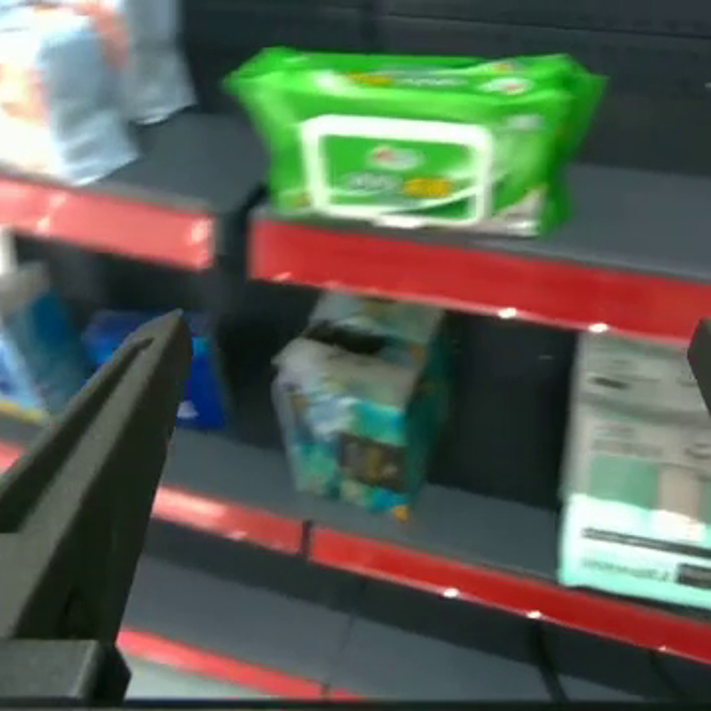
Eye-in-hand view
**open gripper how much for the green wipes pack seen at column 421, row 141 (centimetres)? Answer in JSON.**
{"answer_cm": 10.5}

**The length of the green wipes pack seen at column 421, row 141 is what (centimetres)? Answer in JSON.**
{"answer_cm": 19.6}

